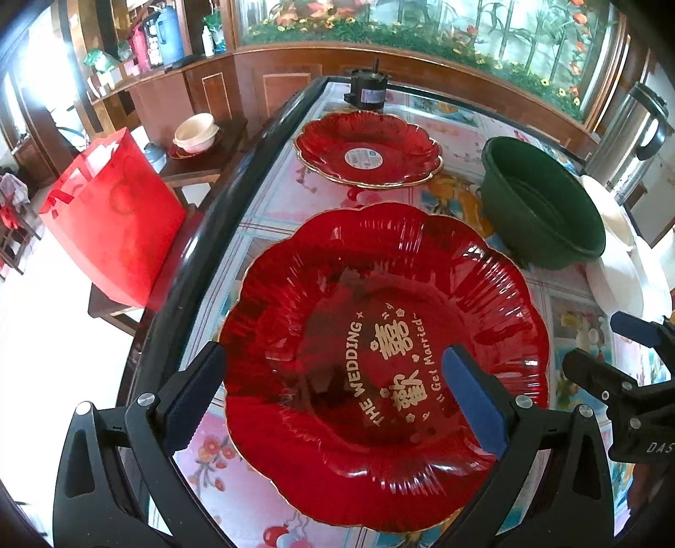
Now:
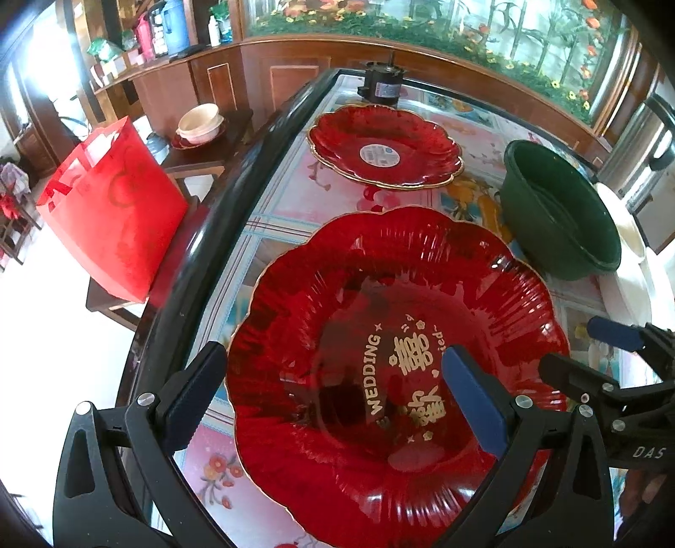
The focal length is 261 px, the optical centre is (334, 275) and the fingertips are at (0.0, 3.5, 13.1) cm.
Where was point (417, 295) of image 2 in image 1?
[396, 285]
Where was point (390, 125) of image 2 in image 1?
[373, 129]
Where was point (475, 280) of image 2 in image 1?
[451, 270]
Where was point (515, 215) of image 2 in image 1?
[494, 208]
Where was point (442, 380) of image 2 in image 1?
[422, 365]
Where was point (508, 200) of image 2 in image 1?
[487, 195]
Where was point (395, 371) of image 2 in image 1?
[376, 356]
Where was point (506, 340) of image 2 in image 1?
[483, 326]
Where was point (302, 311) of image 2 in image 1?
[288, 300]
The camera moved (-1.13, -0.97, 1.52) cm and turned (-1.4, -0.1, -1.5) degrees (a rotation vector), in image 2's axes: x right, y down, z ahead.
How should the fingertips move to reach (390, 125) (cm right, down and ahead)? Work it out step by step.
Match in image 1: (373, 129)
Lens distortion: too large to triangulate
Depth by eye ≈ 26.8 cm
Right of the camera ≈ 6.6 cm
Down from the camera ≈ -17.9 cm
From the fingertips = (right, down, depth) - fingertips = (6.6, -17.9, 26.8) - (0.0, 3.5, 13.1) = (6.6, -21.4, 13.7) cm
If I closed now, would that point be between the fingertips? no
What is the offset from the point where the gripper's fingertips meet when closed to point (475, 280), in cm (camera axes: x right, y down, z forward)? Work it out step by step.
Match in image 1: (451, 270)
Lens distortion: too large to triangulate
Depth by eye ≈ 16.4 cm
Right of the camera ≈ 9.9 cm
Down from the camera ≈ 0.4 cm
From the fingertips = (right, down, depth) - fingertips = (9.9, 0.4, 16.4) - (0.0, 3.5, 13.1) = (9.9, -3.1, 3.3) cm
If I closed now, would that point be between the fingertips? no
